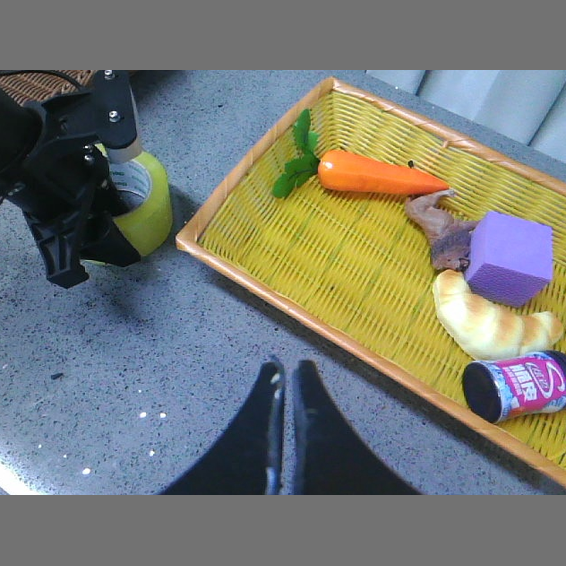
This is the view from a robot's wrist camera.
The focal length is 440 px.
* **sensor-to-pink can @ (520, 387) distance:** 33.5 centimeters.
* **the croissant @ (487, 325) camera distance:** 37.4 centimeters.
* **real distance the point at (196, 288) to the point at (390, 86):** 41.4 centimeters.
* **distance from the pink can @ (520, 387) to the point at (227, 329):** 23.8 centimeters.
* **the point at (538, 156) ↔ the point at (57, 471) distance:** 63.1 centimeters.
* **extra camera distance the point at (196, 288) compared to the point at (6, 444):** 8.4 centimeters.
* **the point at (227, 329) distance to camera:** 39.3 centimeters.
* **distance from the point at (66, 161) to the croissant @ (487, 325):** 34.7 centimeters.
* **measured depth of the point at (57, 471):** 32.2 centimeters.
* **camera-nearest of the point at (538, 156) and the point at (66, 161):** The point at (66, 161).
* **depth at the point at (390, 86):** 60.9 centimeters.
